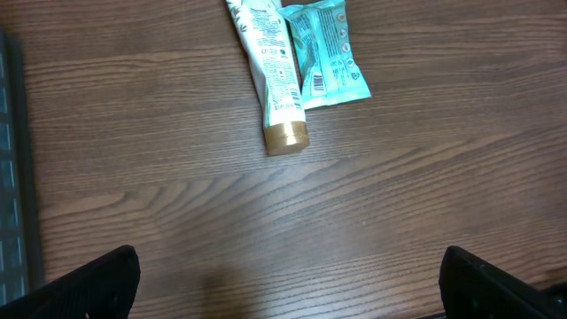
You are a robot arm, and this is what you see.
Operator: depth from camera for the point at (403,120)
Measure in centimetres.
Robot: ~37.0 centimeters
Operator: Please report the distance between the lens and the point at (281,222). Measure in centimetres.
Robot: ~34.2 centimeters
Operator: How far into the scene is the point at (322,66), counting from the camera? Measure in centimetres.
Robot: ~33.9 centimeters
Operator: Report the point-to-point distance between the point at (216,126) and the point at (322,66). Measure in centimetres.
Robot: ~14.4 centimeters
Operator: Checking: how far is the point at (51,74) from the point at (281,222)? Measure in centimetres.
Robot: ~31.7 centimeters
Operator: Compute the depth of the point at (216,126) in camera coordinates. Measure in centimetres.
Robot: ~34.4 centimeters
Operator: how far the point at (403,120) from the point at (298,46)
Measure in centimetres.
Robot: ~16.3 centimeters
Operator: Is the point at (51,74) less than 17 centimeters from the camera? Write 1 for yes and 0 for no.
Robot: 0
